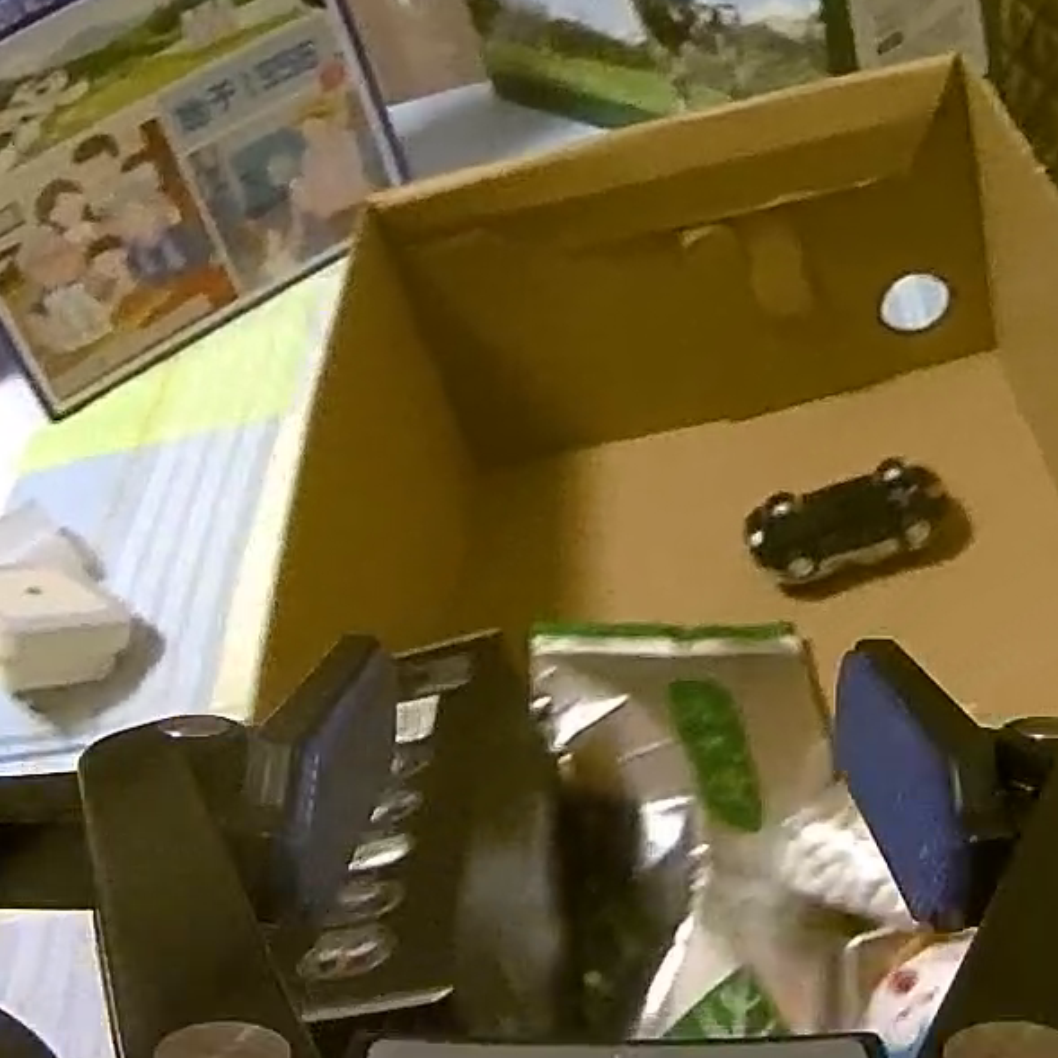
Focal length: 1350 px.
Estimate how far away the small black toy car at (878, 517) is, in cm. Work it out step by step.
Actual size ≈ 6.8 cm
Opposite edges: (752, 560), (950, 494)
Size in the image = √((950 - 752)² + (560 - 494)²) = 209 px
Distance from the camera = focal length · actual size / size in the image = 1350 · 6.8 / 209 = 43.9 cm
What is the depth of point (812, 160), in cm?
44.0
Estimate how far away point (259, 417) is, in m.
0.588
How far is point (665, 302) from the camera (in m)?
0.472
